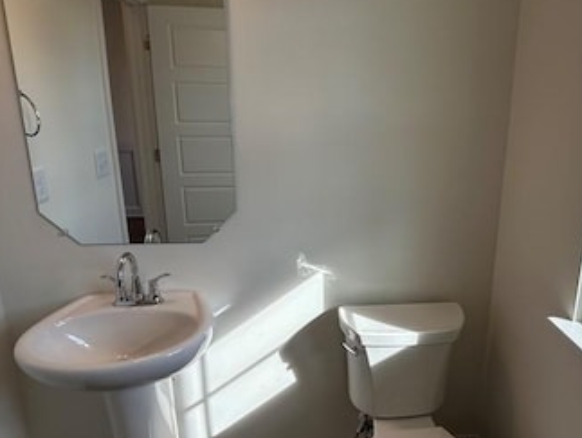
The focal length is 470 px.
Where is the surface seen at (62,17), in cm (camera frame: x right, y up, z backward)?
(-65, 60, -157)

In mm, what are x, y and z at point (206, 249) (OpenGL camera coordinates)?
(-258, -104, -1662)

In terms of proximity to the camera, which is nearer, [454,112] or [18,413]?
[454,112]

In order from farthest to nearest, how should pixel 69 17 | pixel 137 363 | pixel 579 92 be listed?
pixel 69 17, pixel 137 363, pixel 579 92

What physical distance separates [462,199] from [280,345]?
33.5 inches

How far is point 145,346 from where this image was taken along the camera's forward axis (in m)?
1.61

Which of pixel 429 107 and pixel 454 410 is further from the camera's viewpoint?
pixel 454 410

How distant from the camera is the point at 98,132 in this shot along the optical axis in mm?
1638

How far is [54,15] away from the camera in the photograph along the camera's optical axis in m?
1.56

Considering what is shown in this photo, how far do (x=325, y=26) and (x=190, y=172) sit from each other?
0.64 meters

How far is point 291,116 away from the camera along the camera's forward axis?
154 cm

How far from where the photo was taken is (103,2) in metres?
1.55

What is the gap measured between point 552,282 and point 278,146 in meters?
0.95

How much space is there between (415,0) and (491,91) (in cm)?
38

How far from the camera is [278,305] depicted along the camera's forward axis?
5.59ft

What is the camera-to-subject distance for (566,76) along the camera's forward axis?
1.16 metres

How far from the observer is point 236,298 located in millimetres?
1701

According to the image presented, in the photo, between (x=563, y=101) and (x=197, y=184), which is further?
(x=197, y=184)

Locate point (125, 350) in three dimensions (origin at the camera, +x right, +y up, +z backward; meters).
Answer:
(-0.49, -0.42, -1.61)

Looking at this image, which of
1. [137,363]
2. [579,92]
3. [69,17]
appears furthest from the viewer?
[69,17]

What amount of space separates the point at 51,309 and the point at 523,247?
1.57 m

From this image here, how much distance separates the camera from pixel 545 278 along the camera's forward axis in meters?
1.27

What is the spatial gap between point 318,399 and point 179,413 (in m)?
0.50
